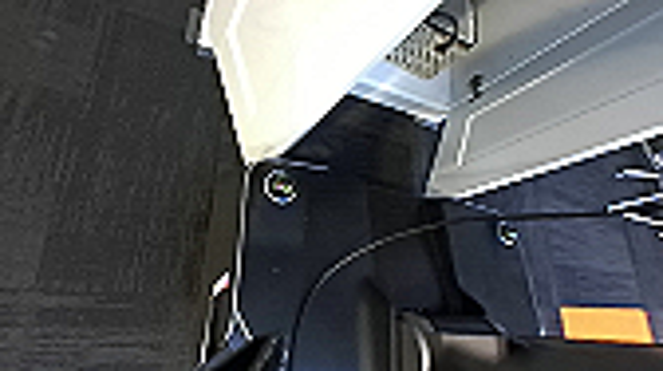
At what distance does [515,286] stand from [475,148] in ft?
1.281

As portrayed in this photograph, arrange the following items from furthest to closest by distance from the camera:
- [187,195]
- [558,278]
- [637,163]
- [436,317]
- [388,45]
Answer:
1. [637,163]
2. [558,278]
3. [187,195]
4. [436,317]
5. [388,45]

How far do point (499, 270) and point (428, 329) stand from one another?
0.351 metres

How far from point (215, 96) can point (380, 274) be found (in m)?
0.570

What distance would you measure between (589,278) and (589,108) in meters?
0.920

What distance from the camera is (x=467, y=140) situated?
1005mm

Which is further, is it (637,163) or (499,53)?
(637,163)

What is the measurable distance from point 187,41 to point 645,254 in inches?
79.80

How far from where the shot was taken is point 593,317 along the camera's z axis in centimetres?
127.0

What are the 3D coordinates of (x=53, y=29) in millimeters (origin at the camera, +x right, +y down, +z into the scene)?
(-555, -337, 714)

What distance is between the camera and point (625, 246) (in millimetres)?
1524

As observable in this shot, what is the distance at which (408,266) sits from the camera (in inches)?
26.39

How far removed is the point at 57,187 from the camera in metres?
0.645

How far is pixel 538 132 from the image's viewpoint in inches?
32.00

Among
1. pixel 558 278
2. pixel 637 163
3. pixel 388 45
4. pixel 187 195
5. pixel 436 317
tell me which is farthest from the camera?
pixel 637 163

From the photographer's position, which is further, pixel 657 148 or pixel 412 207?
pixel 657 148

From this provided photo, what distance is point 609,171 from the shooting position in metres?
1.656

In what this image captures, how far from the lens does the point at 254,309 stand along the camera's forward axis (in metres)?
0.469

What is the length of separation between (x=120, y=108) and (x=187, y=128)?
0.135m

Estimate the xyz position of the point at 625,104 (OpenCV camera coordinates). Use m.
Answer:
(0.554, -0.169, 0.652)

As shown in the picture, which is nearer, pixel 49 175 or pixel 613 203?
pixel 49 175

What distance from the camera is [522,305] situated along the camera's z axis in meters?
0.742

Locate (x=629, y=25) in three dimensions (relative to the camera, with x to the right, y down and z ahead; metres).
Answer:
(0.614, -0.345, 0.713)
